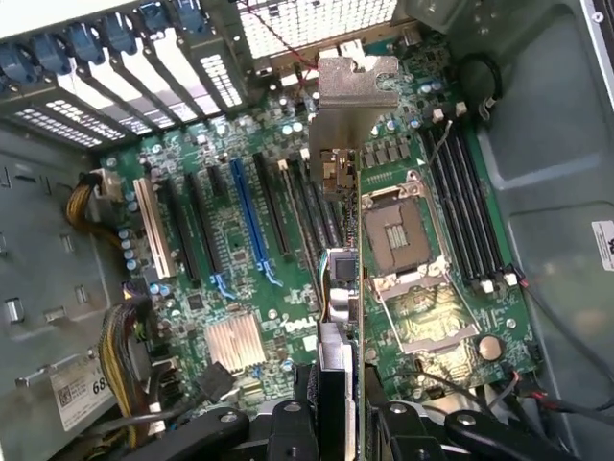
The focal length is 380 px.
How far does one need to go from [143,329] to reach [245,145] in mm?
173

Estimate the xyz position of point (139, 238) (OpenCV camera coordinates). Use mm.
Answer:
(-145, 3, 328)

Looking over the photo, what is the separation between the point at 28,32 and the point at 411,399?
35.5 cm

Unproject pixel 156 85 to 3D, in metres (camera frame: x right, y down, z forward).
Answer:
(-0.102, -0.101, 0.255)

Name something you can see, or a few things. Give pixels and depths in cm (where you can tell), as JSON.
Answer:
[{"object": "gpu", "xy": [344, 289]}, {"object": "square chip socket", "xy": [395, 235], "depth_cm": 32.5}]

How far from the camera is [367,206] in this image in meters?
0.32

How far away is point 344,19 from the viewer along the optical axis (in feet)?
0.90

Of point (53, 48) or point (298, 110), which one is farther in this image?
point (298, 110)

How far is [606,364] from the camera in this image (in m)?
0.24

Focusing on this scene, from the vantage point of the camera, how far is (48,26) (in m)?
0.18

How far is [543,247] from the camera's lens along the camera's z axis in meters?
0.28

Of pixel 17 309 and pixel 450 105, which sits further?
pixel 450 105

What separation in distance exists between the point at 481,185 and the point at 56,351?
1.107ft

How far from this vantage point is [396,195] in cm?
32.5

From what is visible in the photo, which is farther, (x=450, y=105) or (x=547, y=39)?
(x=450, y=105)

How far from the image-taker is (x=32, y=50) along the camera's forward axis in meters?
0.21

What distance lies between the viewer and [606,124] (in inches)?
7.39

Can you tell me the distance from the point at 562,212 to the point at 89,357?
33.5 centimetres
